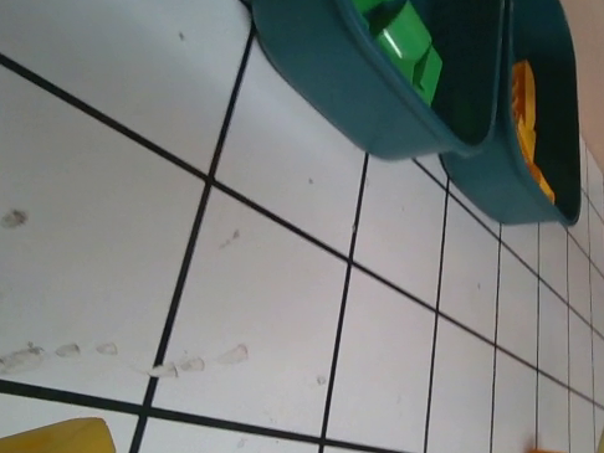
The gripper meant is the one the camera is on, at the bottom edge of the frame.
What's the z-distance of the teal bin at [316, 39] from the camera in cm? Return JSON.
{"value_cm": 22.5}

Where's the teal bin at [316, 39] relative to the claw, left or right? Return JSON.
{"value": "left"}

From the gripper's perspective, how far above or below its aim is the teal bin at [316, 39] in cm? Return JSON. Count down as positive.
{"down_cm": -6.5}

